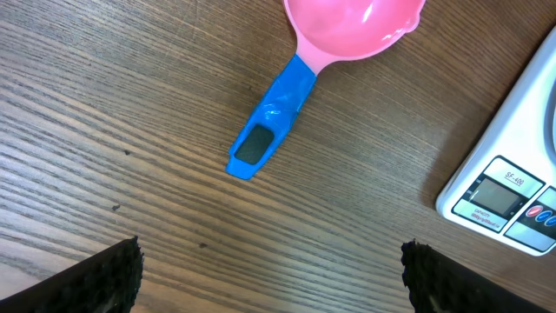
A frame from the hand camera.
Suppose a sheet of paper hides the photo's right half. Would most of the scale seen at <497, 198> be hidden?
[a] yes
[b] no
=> a
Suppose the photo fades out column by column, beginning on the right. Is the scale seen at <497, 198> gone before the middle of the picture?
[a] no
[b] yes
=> b
